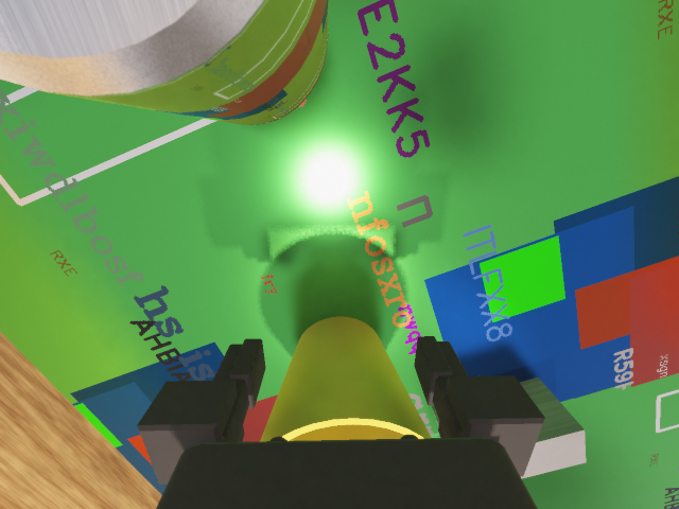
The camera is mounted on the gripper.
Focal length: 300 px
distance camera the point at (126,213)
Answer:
15.7 centimeters
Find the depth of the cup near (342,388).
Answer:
11.9 centimeters
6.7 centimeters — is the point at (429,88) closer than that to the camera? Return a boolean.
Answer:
False
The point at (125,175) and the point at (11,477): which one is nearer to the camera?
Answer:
The point at (125,175)
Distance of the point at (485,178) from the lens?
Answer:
15.8 centimeters
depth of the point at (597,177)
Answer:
16.0 centimeters
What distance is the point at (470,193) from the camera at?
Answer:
16.0 centimeters
